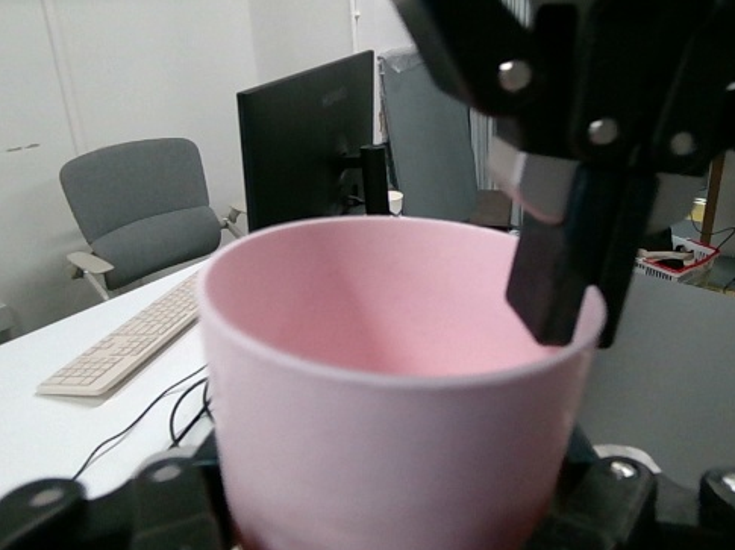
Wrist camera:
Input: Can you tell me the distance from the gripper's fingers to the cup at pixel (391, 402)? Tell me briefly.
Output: roughly 0.089 m
